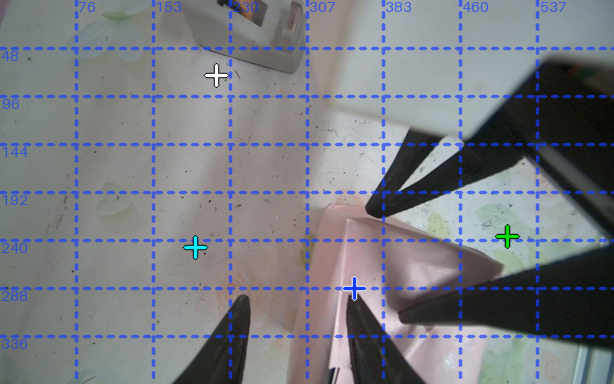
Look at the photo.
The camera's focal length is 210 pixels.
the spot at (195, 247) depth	0.23 metres
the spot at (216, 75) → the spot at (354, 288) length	0.24 metres
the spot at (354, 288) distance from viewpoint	0.10 metres
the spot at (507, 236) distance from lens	0.24 metres
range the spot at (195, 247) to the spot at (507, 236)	0.34 metres
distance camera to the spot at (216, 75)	0.24 metres
